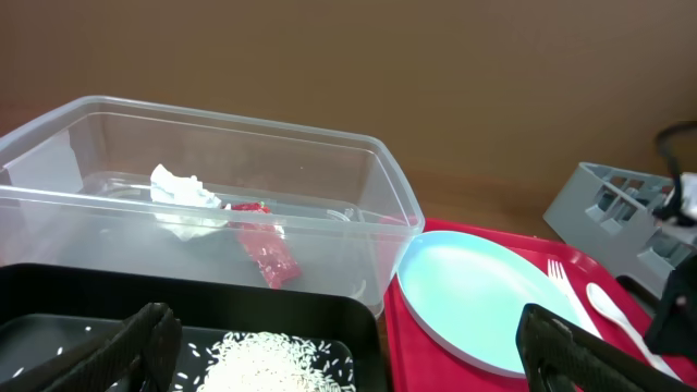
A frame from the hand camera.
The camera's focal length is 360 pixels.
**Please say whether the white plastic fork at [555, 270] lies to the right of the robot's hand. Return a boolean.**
true

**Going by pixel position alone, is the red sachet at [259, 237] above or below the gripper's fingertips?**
above

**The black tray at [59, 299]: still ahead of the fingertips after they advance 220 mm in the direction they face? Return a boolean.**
false

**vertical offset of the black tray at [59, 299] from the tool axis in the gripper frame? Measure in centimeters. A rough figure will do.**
down 10 cm

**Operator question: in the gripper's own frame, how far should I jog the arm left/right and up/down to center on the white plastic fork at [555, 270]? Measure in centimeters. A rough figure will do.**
right 25 cm / down 20 cm

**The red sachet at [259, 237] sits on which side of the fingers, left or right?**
left

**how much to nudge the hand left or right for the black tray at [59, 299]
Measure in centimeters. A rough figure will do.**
left 20 cm

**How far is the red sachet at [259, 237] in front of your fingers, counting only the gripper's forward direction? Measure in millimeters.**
143 mm

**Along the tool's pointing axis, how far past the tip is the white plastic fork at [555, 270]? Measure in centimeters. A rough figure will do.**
28 cm

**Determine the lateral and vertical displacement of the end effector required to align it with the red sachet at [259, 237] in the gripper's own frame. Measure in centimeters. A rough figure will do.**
left 6 cm / down 7 cm

